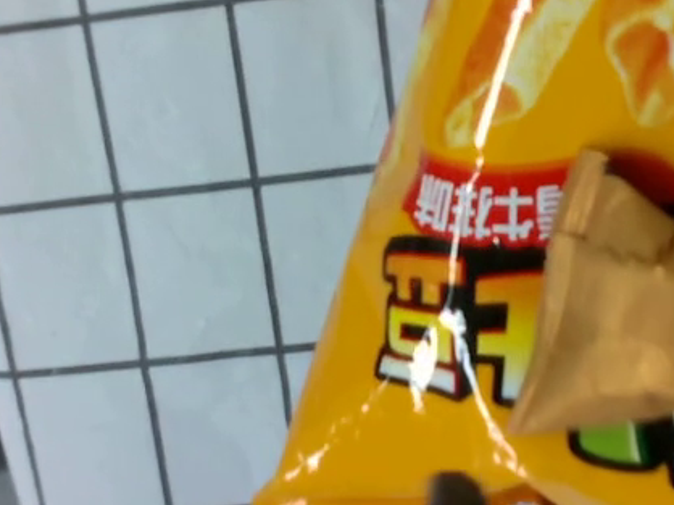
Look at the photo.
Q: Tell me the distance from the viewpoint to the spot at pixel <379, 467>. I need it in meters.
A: Around 0.222 m
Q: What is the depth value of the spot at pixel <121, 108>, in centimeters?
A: Around 27.5 cm
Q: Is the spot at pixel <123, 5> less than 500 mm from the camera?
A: Yep
